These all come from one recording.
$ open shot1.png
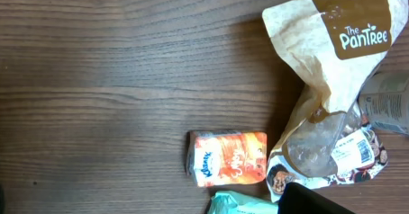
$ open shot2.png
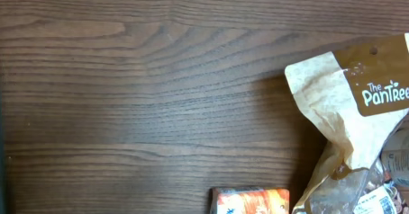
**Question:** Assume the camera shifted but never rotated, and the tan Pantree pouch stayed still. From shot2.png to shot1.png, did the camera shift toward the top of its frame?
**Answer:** no

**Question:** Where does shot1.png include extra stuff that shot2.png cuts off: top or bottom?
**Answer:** bottom

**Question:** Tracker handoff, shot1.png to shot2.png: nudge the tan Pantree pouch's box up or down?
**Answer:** down

